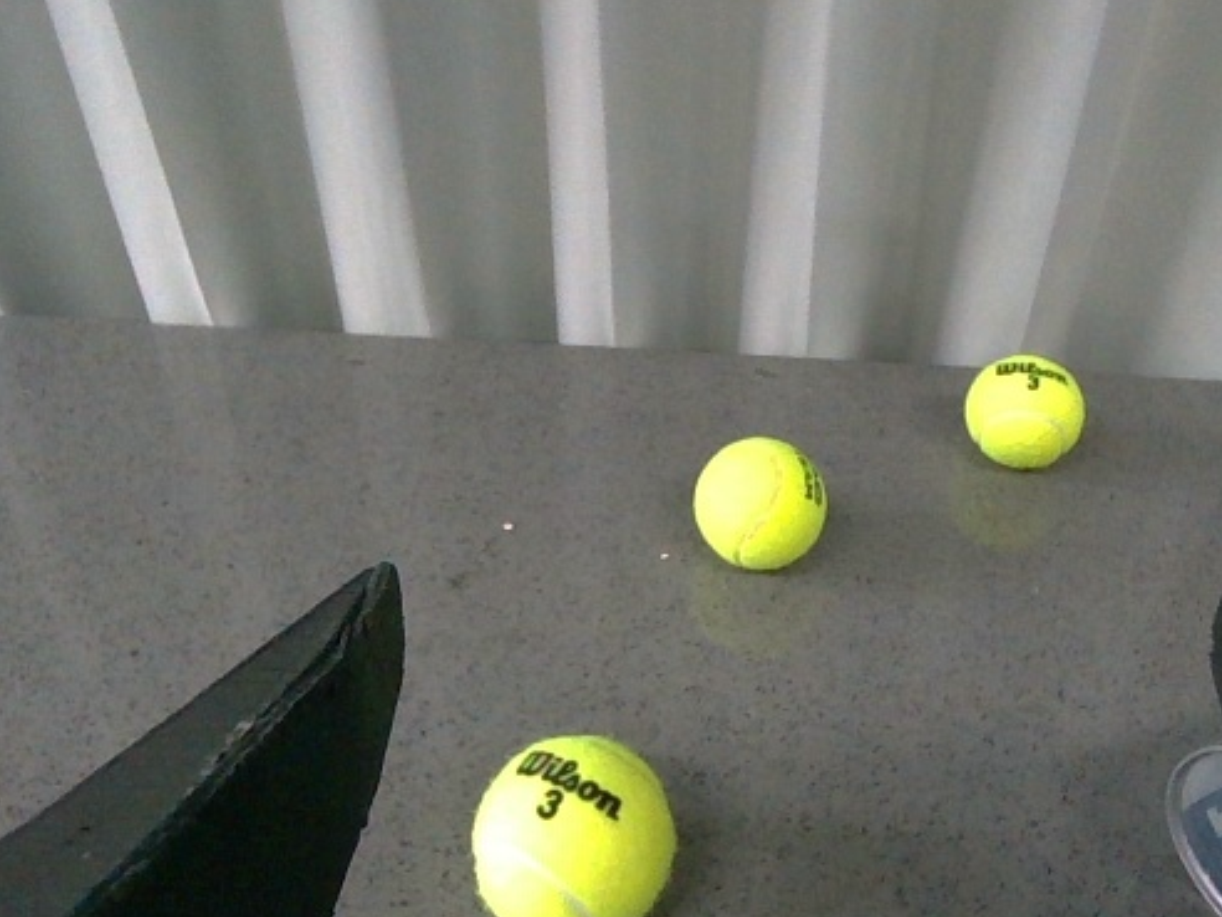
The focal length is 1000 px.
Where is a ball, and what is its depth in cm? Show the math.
Pixel: (574, 833)
Endpoints: (473, 843), (674, 843)
Span in pixels = 674 - 473 = 201 px
True span ≈ 6.6 cm
Distance from the camera = focal length * true span / span in pixels = 1000 * 6.6 / 201 = 32.8 cm
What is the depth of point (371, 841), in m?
0.366
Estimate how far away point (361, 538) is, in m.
0.512
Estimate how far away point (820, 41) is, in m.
0.582
